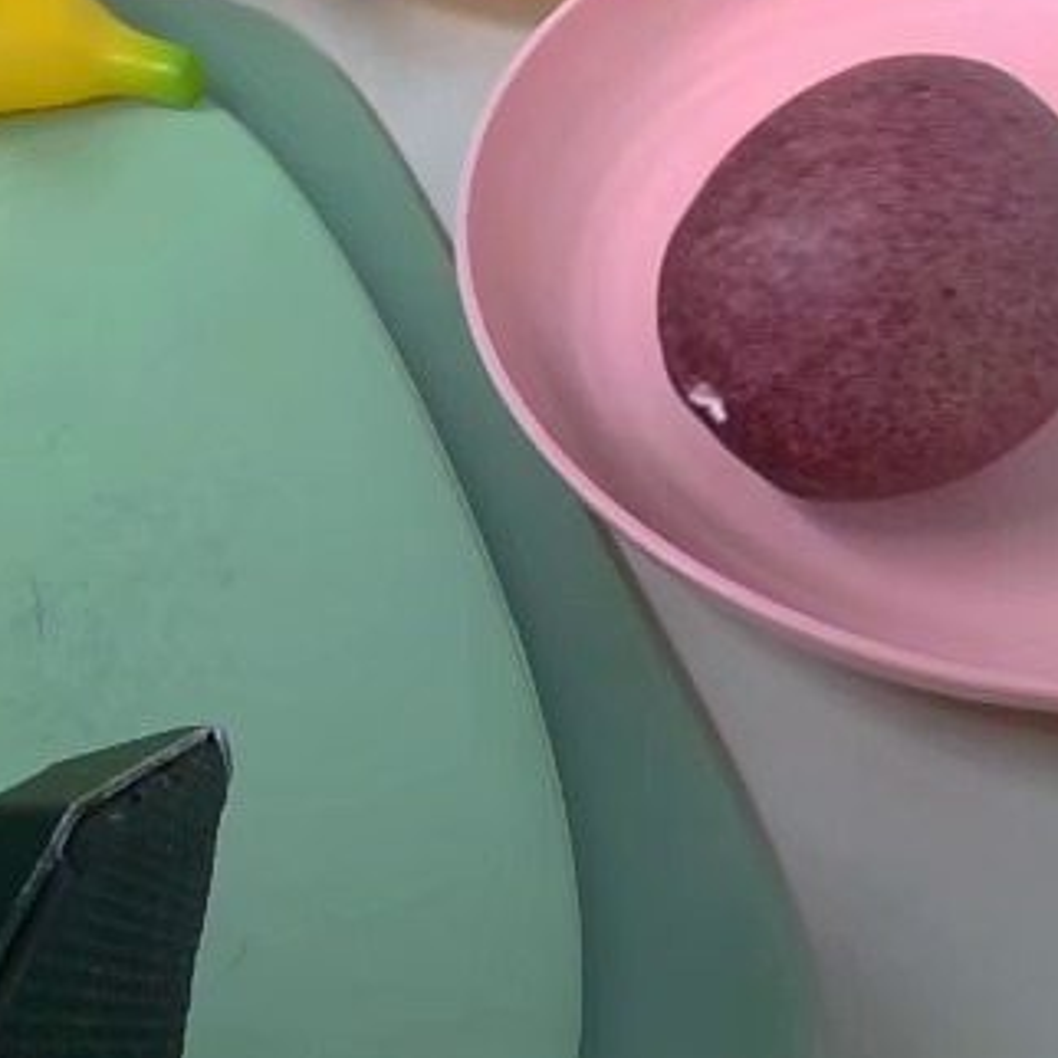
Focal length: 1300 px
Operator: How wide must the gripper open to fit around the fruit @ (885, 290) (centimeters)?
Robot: My estimate is 6.2 cm.
